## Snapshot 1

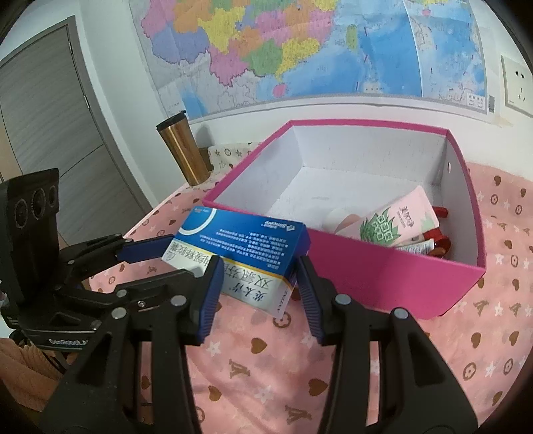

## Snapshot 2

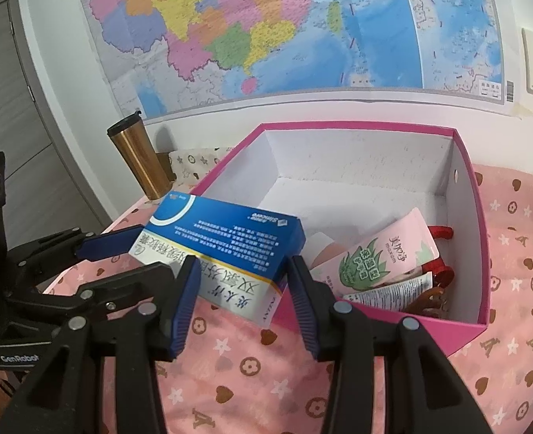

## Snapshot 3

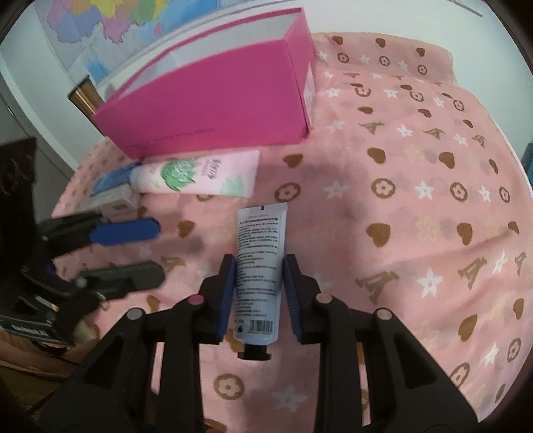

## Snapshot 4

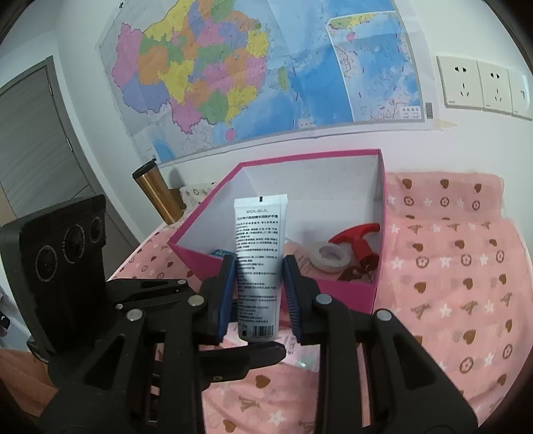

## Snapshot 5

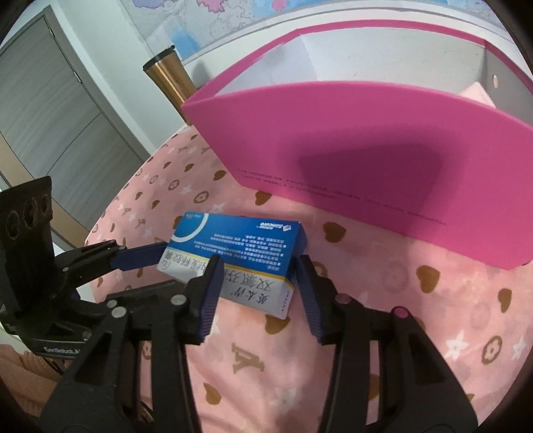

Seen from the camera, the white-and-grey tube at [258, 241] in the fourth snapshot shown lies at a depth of 121 millimeters.
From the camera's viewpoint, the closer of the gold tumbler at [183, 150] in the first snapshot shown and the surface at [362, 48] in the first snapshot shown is the surface at [362, 48] in the first snapshot shown.
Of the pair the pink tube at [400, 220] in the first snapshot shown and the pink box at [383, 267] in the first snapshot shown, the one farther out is the pink tube.
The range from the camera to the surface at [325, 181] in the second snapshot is 380 millimeters.
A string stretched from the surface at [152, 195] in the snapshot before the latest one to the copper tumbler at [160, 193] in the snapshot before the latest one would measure 22 millimeters.
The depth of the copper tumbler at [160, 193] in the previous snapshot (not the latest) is 545 millimeters.
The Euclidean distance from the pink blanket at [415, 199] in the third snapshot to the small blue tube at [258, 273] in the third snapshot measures 128 millimeters.
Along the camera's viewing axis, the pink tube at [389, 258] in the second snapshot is 189 millimeters out.
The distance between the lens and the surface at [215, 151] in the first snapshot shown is 555 millimeters.
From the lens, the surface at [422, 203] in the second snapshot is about 286 millimeters away.
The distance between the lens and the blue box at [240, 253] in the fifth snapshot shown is 128 millimeters.
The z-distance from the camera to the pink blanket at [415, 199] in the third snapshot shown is 122 millimeters.
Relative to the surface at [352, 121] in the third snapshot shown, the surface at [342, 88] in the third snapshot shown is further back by 38 millimeters.
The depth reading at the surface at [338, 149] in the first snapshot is 341 millimeters.
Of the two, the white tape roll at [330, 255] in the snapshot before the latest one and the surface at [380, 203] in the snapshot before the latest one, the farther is the surface at [380, 203] in the snapshot before the latest one.
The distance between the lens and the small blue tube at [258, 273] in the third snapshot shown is 110 millimeters.
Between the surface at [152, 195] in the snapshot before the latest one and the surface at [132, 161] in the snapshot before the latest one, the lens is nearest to the surface at [152, 195] in the snapshot before the latest one.
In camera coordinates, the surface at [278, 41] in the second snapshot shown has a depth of 284 millimeters.
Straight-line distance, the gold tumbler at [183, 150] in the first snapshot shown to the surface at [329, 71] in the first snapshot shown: 382 millimeters.
